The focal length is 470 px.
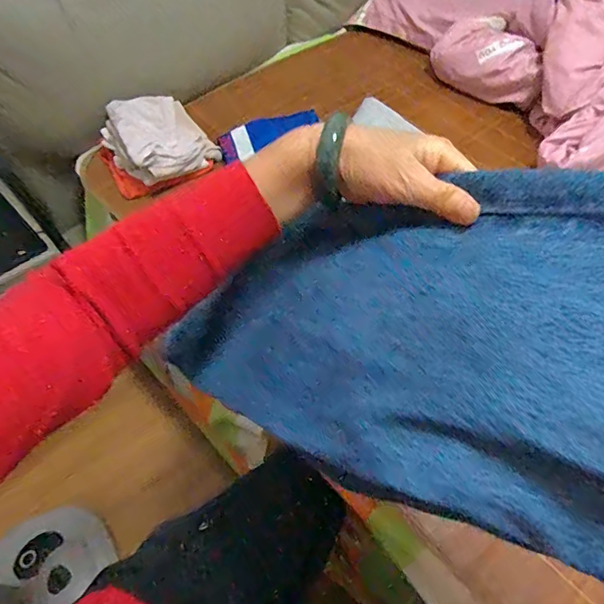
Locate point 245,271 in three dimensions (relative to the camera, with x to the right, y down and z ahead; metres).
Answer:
(-0.050, -0.028, 0.419)

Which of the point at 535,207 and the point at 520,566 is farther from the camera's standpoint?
the point at 520,566

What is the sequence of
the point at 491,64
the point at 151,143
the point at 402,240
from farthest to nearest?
the point at 491,64
the point at 151,143
the point at 402,240

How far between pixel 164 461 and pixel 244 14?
1106mm

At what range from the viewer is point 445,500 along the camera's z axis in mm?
223

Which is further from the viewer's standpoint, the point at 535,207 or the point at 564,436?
the point at 535,207

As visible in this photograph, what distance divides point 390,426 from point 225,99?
1066 millimetres

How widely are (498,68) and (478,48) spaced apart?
78 mm

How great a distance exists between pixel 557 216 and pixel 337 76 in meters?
1.18

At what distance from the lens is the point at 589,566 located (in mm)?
202

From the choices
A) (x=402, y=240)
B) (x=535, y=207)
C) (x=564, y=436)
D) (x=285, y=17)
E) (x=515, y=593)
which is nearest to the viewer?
(x=564, y=436)

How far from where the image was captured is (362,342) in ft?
0.98

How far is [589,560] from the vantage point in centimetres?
20.2

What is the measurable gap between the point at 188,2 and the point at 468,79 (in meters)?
0.67

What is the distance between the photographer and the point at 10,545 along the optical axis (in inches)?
43.65

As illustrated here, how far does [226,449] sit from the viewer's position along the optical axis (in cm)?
92.9

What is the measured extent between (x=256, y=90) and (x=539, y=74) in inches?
26.25

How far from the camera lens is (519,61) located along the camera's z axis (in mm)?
1019

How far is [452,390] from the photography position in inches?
9.04

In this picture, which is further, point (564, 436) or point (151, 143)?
point (151, 143)

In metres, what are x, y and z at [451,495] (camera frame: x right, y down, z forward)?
(0.070, 0.090, 0.222)

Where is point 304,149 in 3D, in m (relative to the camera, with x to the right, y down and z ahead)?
(0.002, -0.108, 0.327)

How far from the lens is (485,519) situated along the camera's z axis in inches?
8.56
